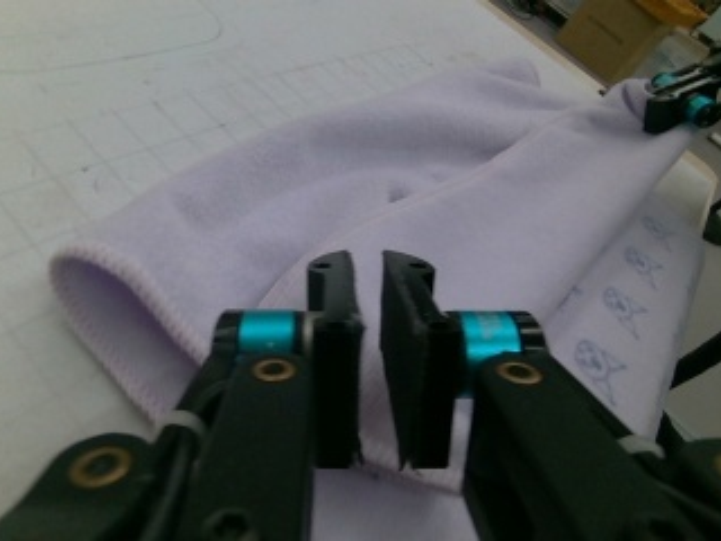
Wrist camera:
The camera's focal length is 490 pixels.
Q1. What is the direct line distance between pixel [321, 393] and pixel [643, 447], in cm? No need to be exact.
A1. 4 cm

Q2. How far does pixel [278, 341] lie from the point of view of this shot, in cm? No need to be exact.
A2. 8 cm

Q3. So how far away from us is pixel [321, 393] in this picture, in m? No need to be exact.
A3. 0.08 m

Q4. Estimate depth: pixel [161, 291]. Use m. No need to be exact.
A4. 0.12 m

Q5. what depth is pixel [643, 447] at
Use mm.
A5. 63 mm

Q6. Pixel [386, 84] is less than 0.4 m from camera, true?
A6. yes

